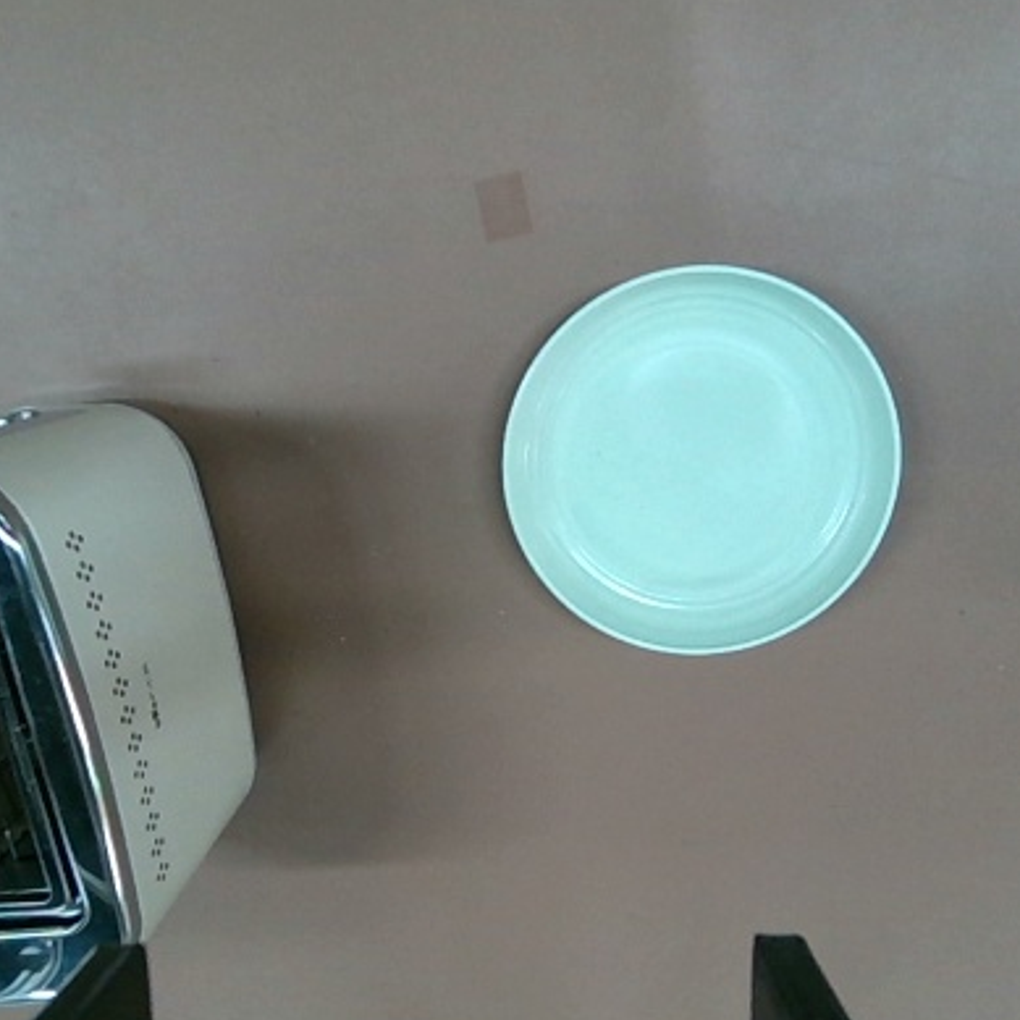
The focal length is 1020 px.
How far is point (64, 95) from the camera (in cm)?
50.7
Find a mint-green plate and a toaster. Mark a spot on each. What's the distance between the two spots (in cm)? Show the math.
Mint-green plate: pixel (704, 449), depth ~ 52.9 cm
Toaster: pixel (9, 567), depth ~ 38.8 cm
Difference in the image plane ~ 29.8 cm
Depth difference = 52.9 - 38.8 = 14.1 cm
Total distance = sqrt(difference in the image plane**2 + depth difference**2) = sqrt(29.8**2 + 14.1**2) = 33.0 cm
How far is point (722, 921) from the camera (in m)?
0.623
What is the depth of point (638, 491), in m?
0.537
